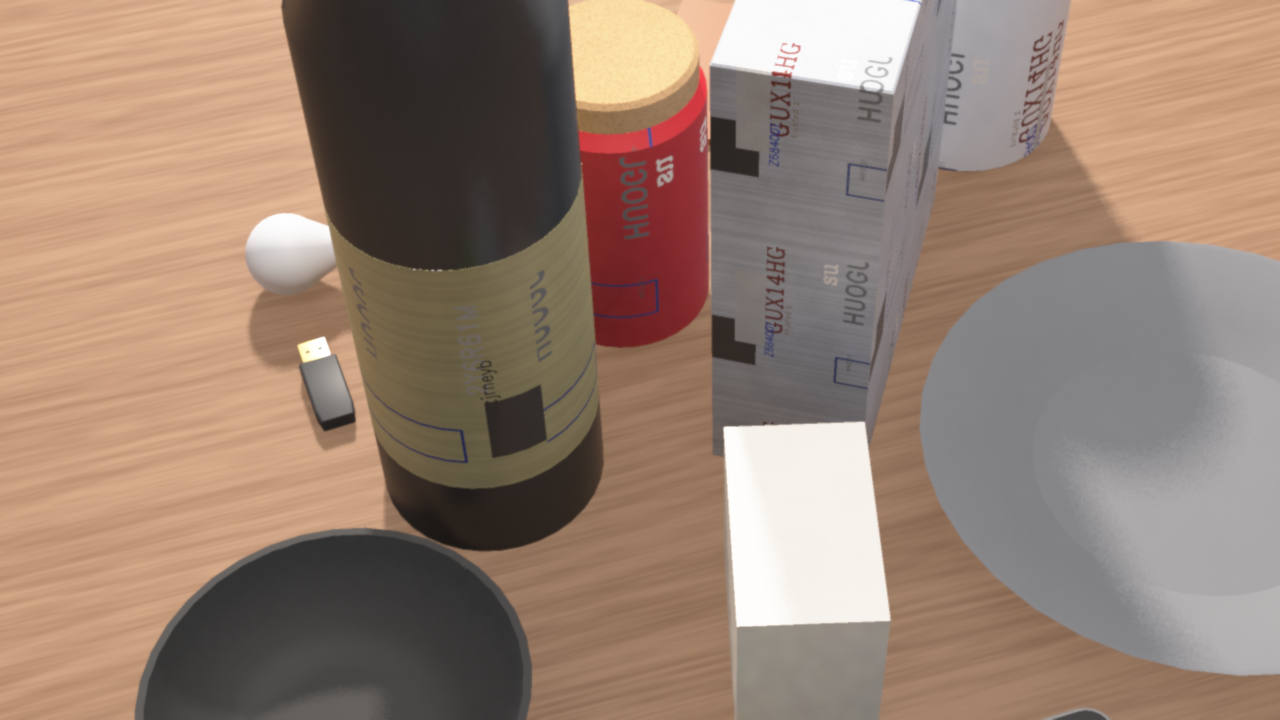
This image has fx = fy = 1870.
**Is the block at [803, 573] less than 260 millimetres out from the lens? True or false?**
false

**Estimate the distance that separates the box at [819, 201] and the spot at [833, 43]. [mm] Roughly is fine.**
55 millimetres

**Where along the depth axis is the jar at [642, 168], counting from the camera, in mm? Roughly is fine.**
706 millimetres

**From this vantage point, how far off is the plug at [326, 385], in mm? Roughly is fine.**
769 millimetres

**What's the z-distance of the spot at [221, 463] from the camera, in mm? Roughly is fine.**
753 millimetres

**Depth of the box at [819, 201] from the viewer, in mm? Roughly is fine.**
628 millimetres

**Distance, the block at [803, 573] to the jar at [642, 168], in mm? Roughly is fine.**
177 millimetres

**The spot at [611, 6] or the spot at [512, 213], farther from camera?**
the spot at [611, 6]

